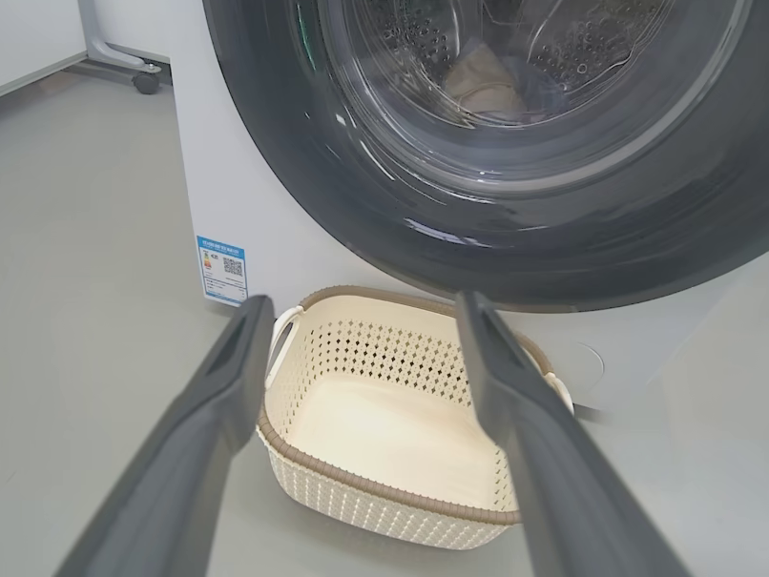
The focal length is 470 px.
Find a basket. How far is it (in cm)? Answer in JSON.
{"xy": [387, 459], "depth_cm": 48.7}
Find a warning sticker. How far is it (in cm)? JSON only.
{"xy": [222, 258], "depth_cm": 57.3}
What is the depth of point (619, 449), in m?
0.611
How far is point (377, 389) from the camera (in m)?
0.548
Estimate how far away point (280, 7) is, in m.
0.372
